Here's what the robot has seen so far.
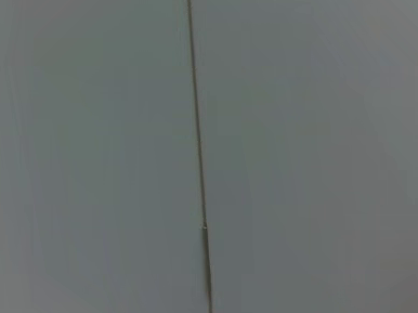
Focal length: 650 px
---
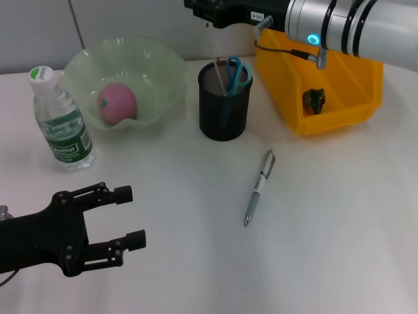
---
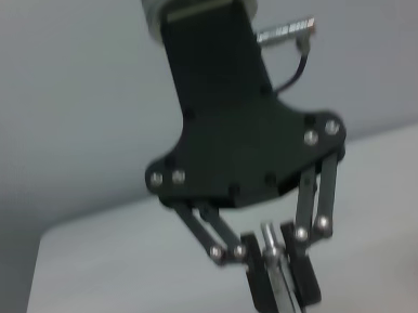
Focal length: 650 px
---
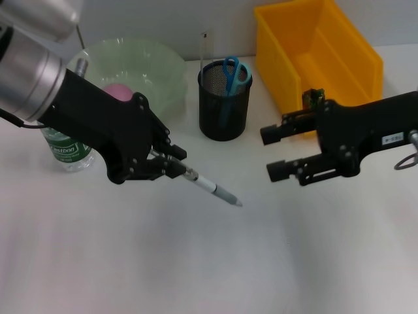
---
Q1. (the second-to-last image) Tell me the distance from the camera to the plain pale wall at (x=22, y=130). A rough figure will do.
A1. The camera is 81 cm from the plain pale wall at (x=22, y=130).

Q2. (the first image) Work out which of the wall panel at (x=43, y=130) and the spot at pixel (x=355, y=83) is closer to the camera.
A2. That's the spot at pixel (x=355, y=83).

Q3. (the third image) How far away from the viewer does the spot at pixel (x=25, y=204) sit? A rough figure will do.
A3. 85 cm, roughly.

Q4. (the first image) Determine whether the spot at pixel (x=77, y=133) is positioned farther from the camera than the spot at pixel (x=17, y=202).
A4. No.

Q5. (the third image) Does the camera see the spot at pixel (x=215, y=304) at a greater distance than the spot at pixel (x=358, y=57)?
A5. No.

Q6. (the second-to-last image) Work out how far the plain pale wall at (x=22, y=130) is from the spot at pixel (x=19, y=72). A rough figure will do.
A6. 7 cm

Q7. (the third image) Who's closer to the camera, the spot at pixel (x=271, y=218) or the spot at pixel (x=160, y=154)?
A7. The spot at pixel (x=271, y=218).

